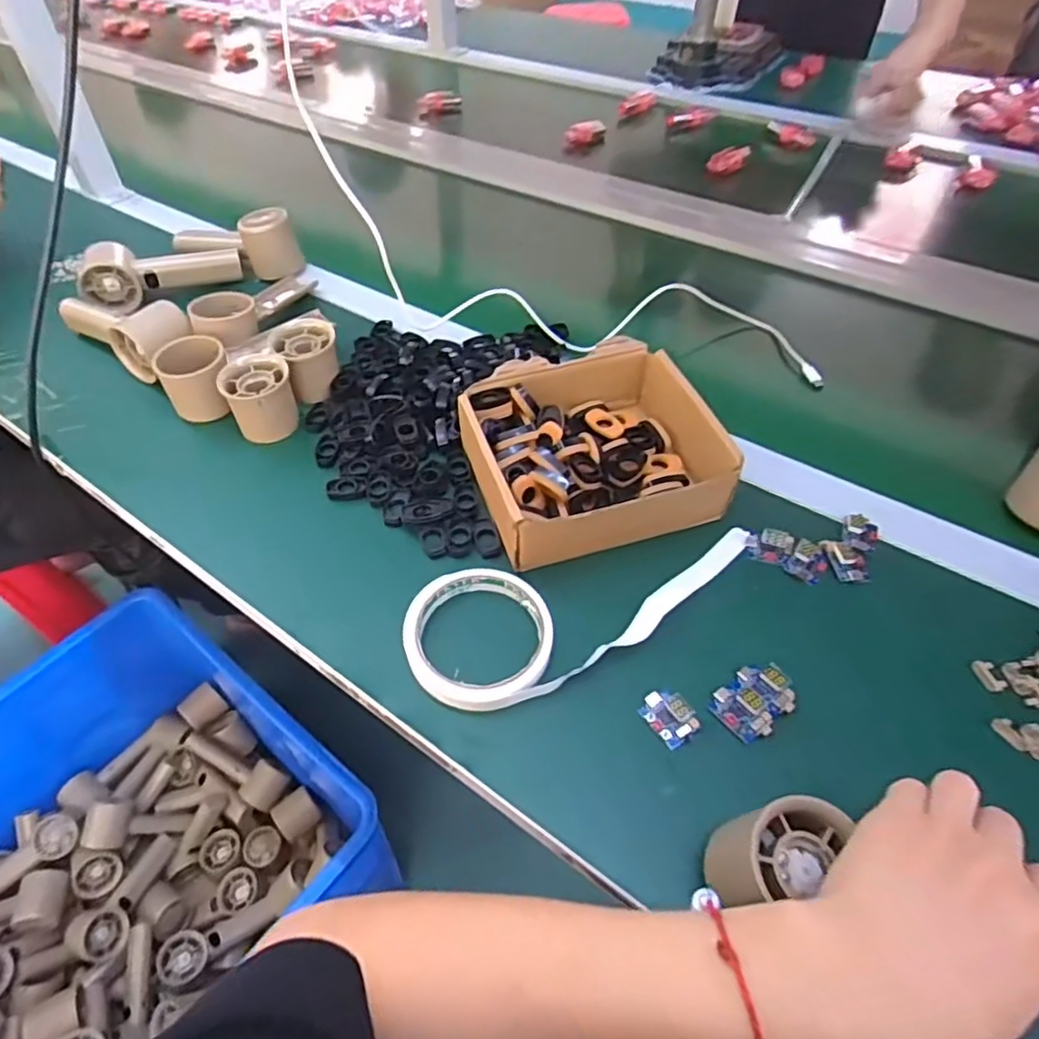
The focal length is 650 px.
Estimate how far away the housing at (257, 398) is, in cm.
54.9
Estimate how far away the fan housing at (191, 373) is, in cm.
56.4
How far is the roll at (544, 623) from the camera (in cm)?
42.7
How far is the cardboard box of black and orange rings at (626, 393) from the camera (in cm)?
49.1
